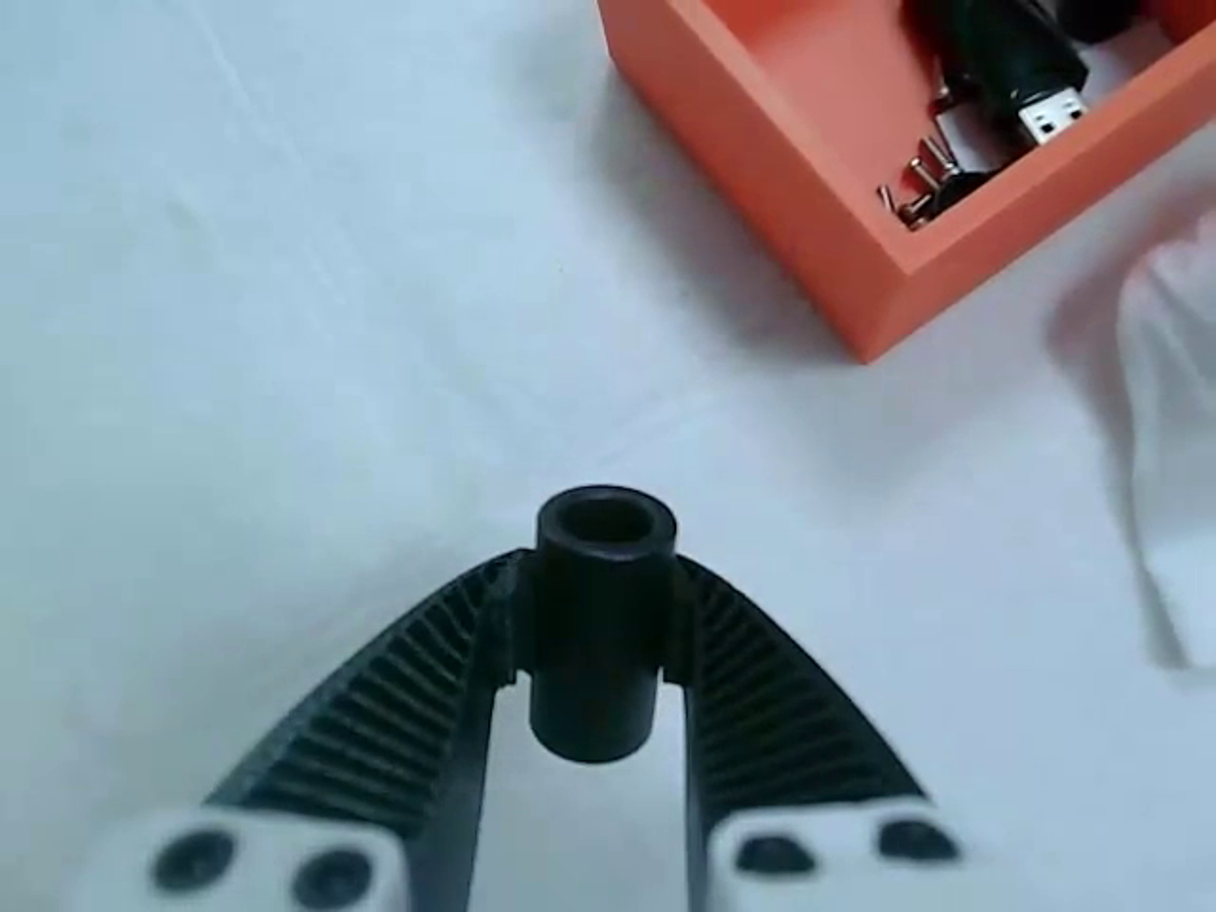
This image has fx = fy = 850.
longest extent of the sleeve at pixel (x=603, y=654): 4.3 centimetres
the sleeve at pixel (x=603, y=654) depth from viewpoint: 12.3 centimetres
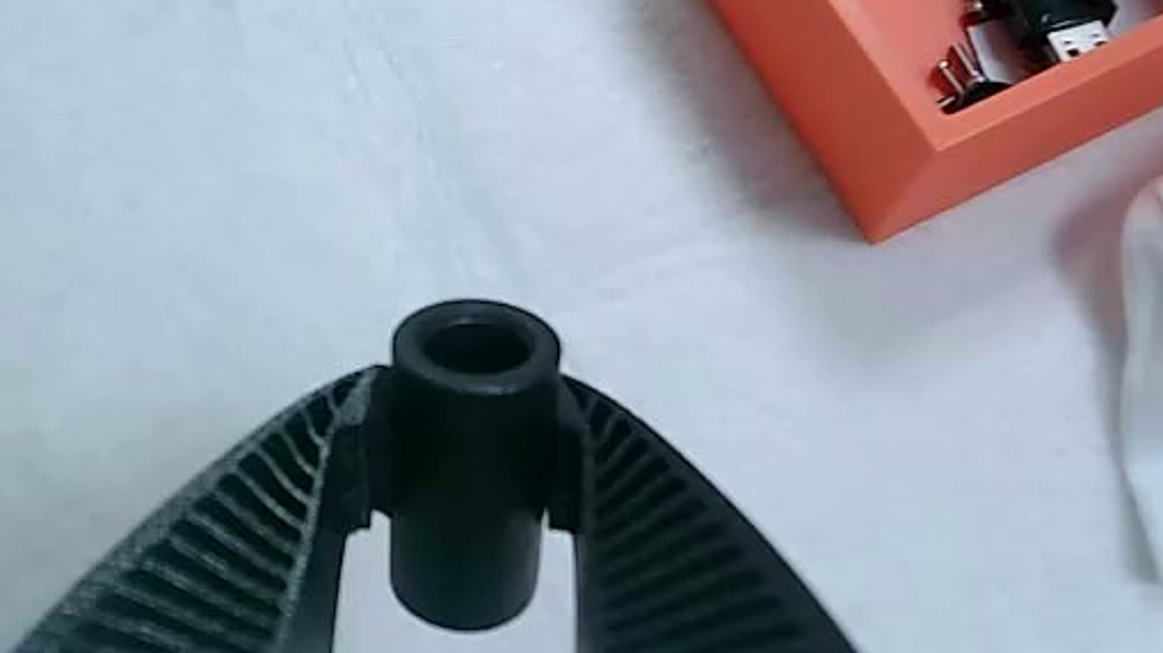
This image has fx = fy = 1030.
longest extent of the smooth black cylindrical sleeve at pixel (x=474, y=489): 4.3 centimetres
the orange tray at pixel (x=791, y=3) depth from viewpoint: 21.9 centimetres
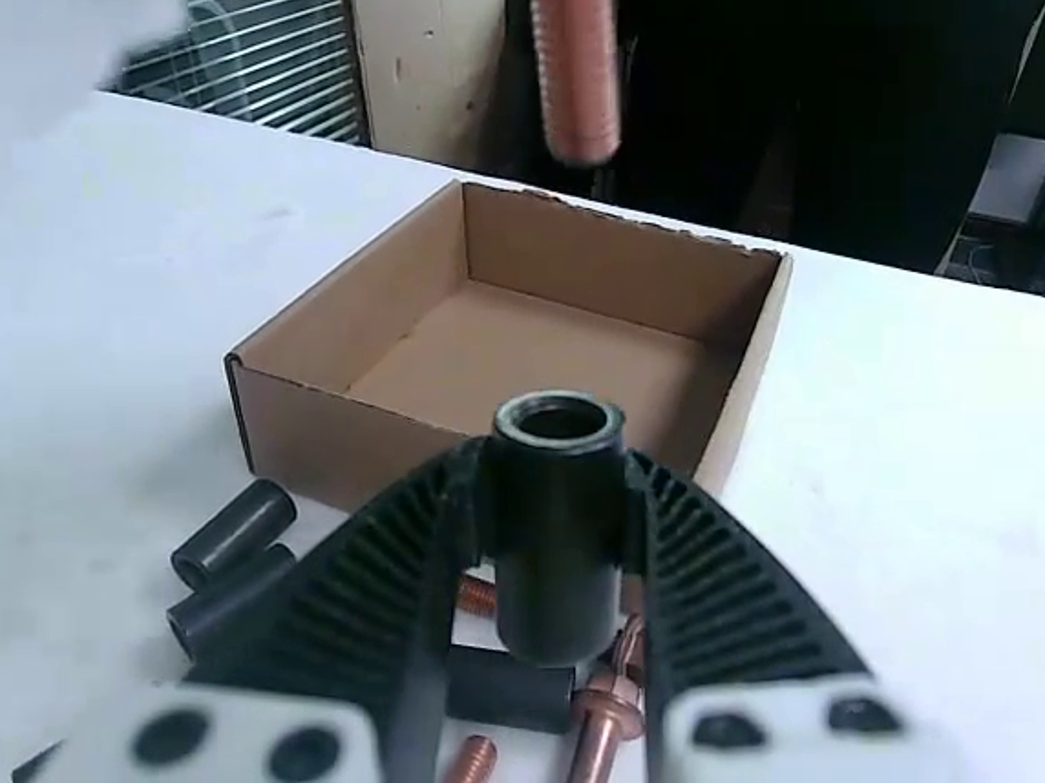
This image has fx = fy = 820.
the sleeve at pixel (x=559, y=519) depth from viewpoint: 11.8 centimetres
